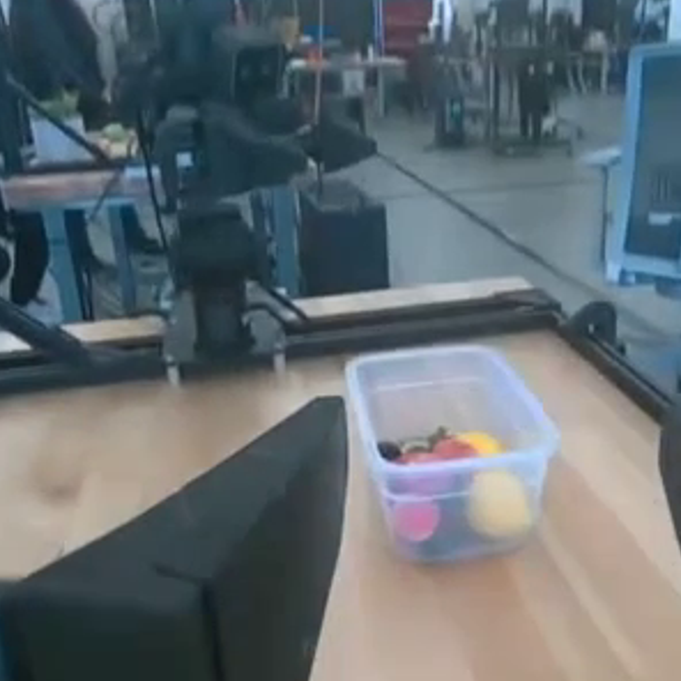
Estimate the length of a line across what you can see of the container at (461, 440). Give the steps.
Real size ≈ 12.6 cm
Edge pixels: (369, 465), (558, 434)
Size in pixels = √((558 − 369)² + (465 − 434)²) = 192 px
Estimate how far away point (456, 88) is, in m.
4.92
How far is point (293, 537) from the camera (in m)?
0.09
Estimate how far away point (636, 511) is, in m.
0.55
